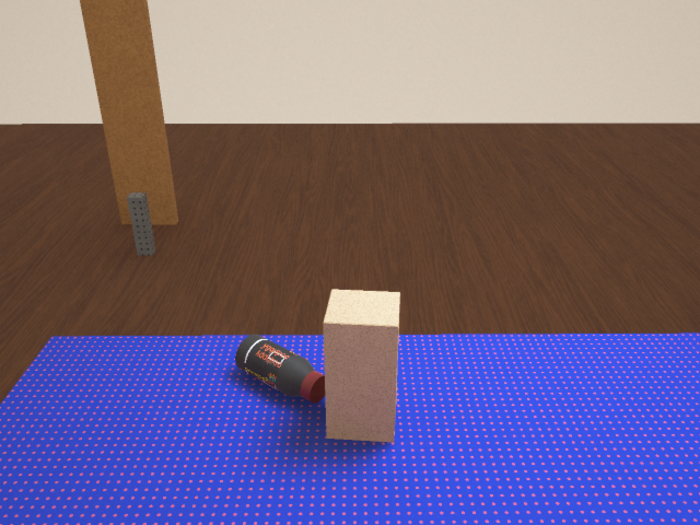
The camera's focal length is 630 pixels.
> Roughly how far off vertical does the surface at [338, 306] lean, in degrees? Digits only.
90
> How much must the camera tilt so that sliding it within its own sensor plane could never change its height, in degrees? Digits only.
63
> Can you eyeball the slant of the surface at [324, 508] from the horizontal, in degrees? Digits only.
0
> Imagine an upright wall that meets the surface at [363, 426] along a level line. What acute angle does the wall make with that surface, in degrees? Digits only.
0
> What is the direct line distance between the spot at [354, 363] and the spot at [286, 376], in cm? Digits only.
10.8
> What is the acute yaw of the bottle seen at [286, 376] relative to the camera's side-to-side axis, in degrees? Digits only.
40
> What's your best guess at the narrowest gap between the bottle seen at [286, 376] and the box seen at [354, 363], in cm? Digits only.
0.5
